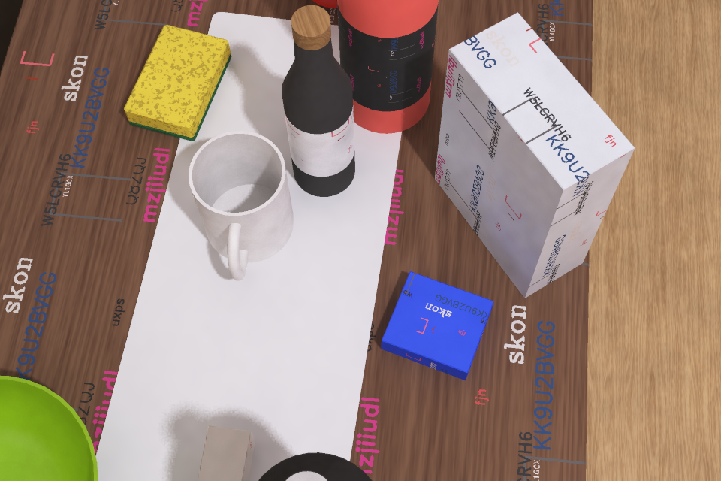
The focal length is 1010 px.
Judging by eye, the spot at (212,60) is 100.3 centimetres from the camera.
From where the picture was taken, the sponge located at (178,83) is about 99.2 centimetres away.
In camera coordinates, the box located at (437,325) has a depth of 88.9 centimetres.
